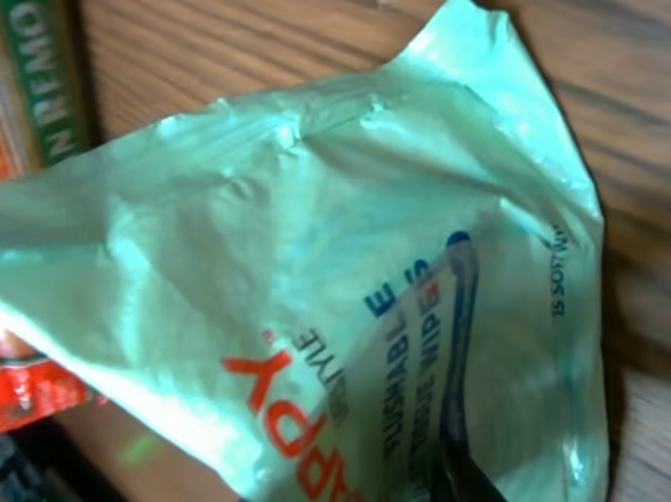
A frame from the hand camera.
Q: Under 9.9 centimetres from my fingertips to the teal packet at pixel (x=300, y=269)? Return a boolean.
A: True
